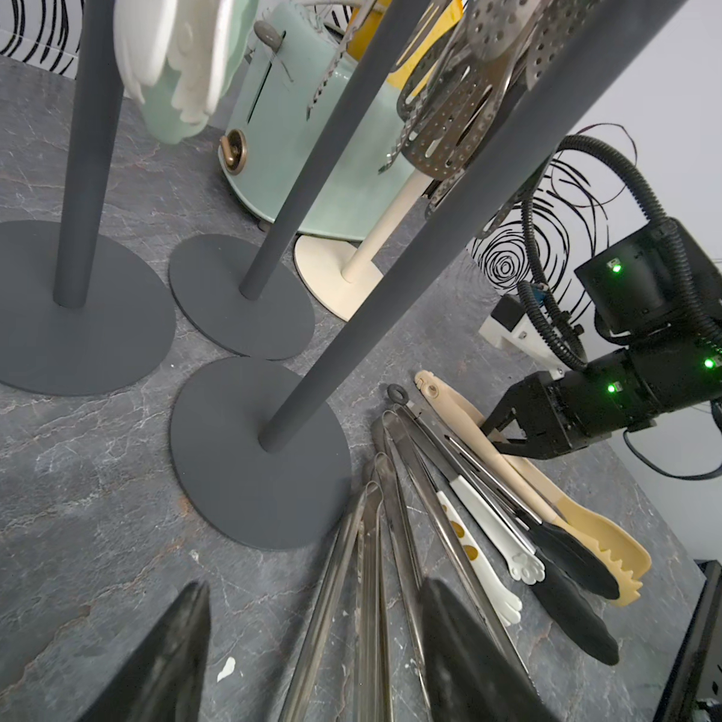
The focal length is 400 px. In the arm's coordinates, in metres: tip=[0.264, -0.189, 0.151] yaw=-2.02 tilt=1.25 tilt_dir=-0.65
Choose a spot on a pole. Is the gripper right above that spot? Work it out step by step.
Pole: at (623, 23)
Spot straight below the gripper: (150, 670)
Offset right in the picture ≈ 0.034 m
Offset up in the picture ≈ 0.120 m
Picture right, in the arm's axes = (cos(yaw), sin(yaw)) = (cos(-2.02), sin(-2.02)) = (-0.434, -0.901)
Picture up, in the arm's axes = (-sin(yaw), cos(yaw)) = (0.901, -0.434)
Move = offset right × picture right + offset up × picture up = 0.034 × (-0.434, -0.901) + 0.120 × (0.901, -0.434) = (0.093, -0.083) m
New position = tip + move = (0.264, -0.189) + (0.093, -0.083) = (0.357, -0.272) m
Length of the move = √(0.093² + (-0.083)²) = 0.125 m
Lined up (within 0.02 m)? 0.125 ≥ 0.02, so no
